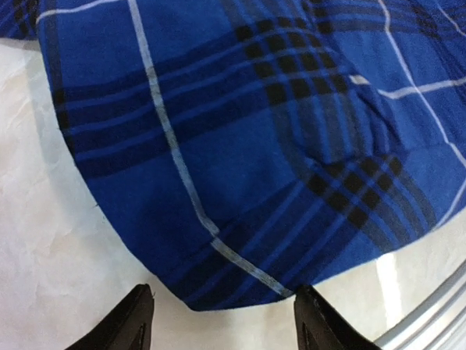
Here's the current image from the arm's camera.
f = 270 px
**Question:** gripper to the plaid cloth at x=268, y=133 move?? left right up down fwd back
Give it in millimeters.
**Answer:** right: 15 mm; up: 58 mm; forward: 22 mm

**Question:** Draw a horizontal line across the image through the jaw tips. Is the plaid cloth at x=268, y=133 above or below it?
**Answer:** above

